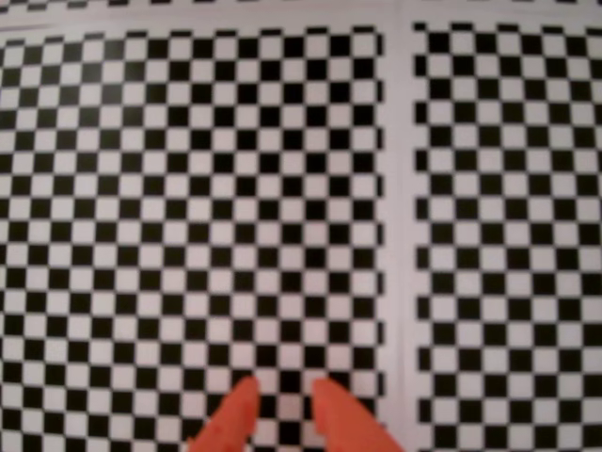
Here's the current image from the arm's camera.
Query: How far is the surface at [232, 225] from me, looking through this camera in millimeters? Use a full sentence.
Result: The distance between the camera and the surface at [232, 225] comes out to 93 mm.
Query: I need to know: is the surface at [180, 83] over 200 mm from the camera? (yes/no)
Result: No
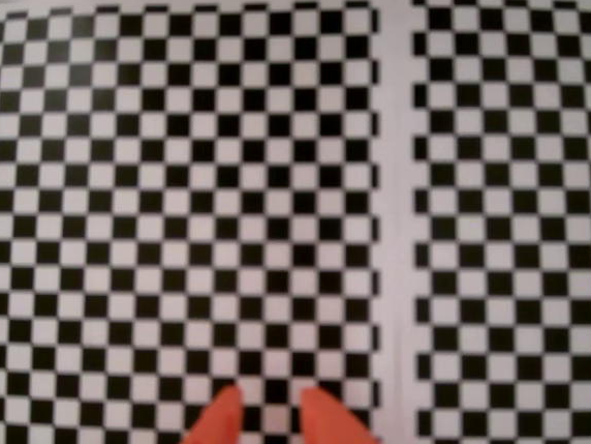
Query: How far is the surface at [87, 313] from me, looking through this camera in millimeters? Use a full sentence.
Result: The distance between the camera and the surface at [87, 313] comes out to 92 mm.
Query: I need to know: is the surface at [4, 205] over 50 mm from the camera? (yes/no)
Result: Yes
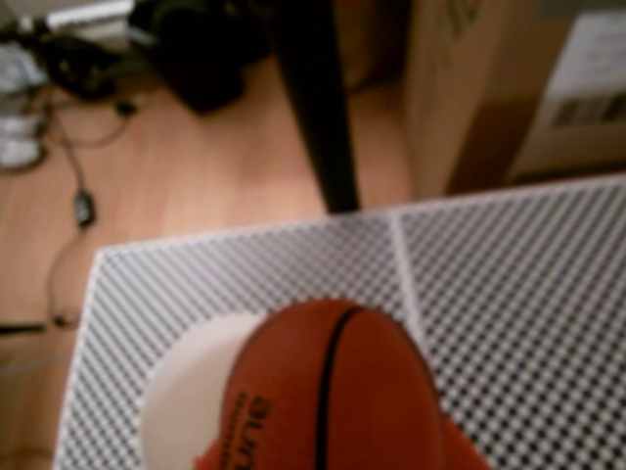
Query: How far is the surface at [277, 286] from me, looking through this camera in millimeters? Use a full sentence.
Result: The distance between the camera and the surface at [277, 286] comes out to 265 mm.
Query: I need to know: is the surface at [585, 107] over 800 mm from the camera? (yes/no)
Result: No
